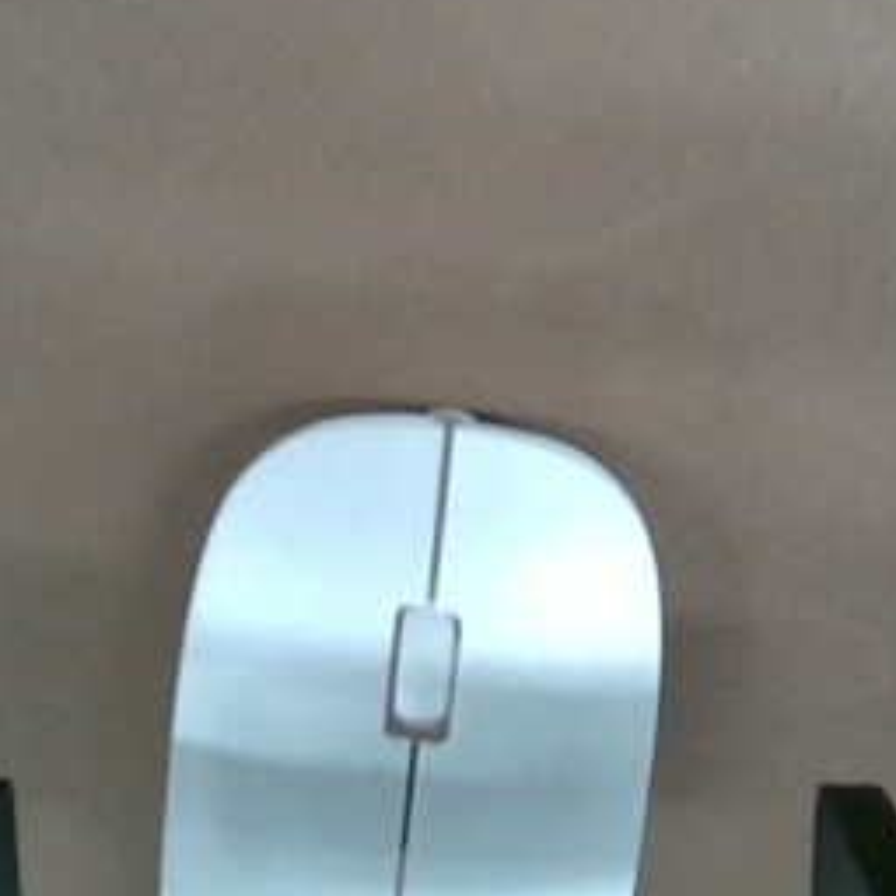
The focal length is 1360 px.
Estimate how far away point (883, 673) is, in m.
0.177
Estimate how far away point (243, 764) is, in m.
0.155
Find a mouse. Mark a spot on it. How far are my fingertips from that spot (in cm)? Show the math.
Where the fingertips would meet: pixel (415, 867), depth ≈ 16.4 cm
Mouse: pixel (414, 705), depth ≈ 15.1 cm
Forward = object depth − fingertip depth = 15.1 − 16.4 = -1.3 cm
Right of the fingertips ≈ 0.1 cm
Down from the fingertips ≈ -2.3 cm
Straight-line distance = √(forward² + right² + down²) = √((-1.3)² + 0.1² + (-2.3)²) = 2.6 cm
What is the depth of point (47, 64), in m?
0.156
